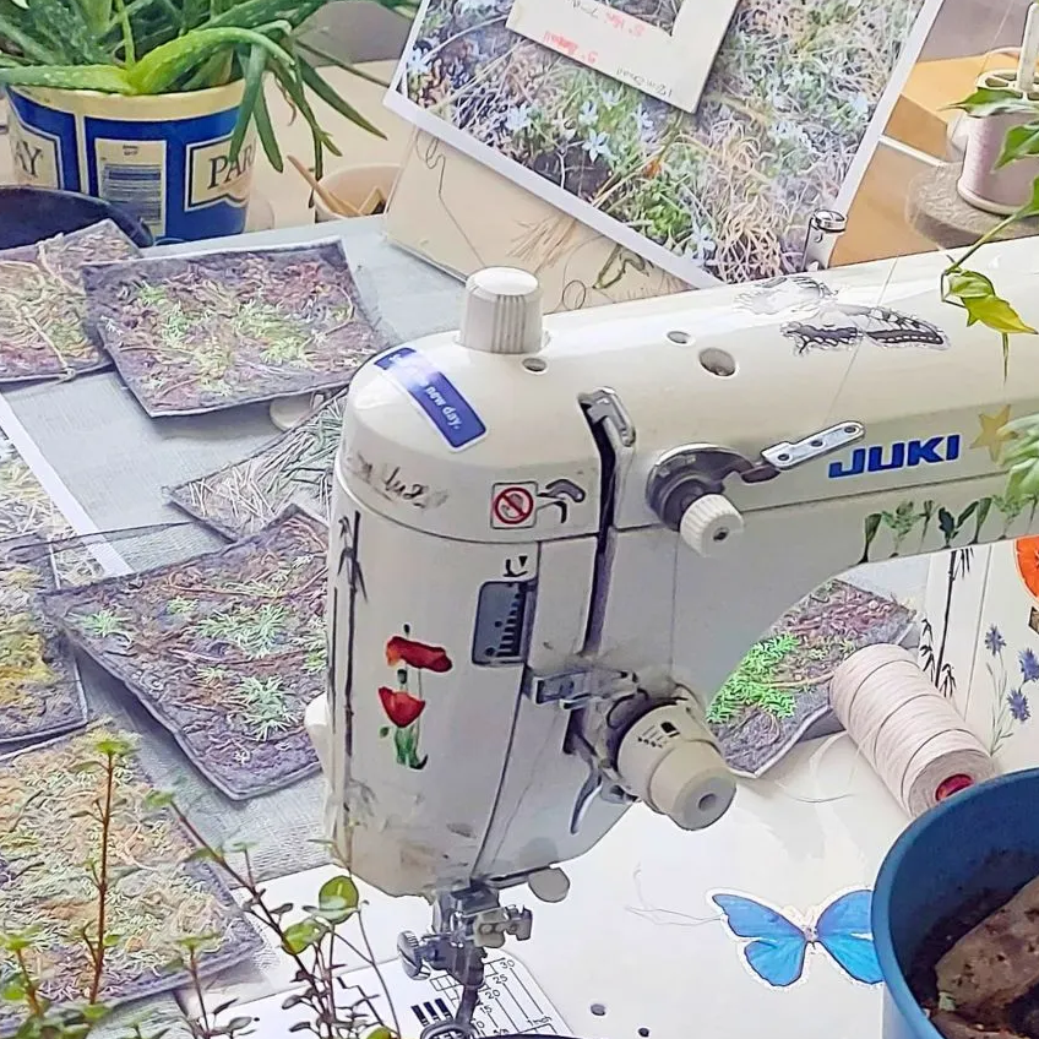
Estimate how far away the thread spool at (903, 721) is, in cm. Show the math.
Edges: (852, 655), (956, 794)
Physical size ≈ 6.7 cm
Size in pixels = √((956 - 852)² + (794 - 655)²) = 174 px
Focal length ≈ 2050 px
Distance from the camera = focal length × physical size / size in pixels = 2050 × 6.7 / 174 = 78.9 cm
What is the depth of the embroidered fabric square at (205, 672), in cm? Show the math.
Edges: (286, 509), (284, 787)
Physical size ≈ 11.7 cm
Size in pixels = √((286 - 284)² + (787 - 509)²) = 278 px
Distance from the camera = focal length × physical size / size in pixels = 2050 × 11.7 / 278 = 86.3 cm
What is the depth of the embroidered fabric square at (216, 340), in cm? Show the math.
Edges: (101, 348), (362, 301)
Physical size ≈ 14.5 cm
Size in pixels = √((362 - 101)² + (348 - 301)²) = 265 px
Distance from the camera = focal length × physical size / size in pixels = 2050 × 14.5 / 265 = 112.2 cm
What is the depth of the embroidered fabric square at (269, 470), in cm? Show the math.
Edges: (169, 500), (346, 396)
Physical size ≈ 9.9 cm
Size in pixels = √((346 - 169)² + (500 - 396)²) = 205 px
Distance from the camera = focal length × physical size / size in pixels = 2050 × 9.9 / 205 = 99.0 cm
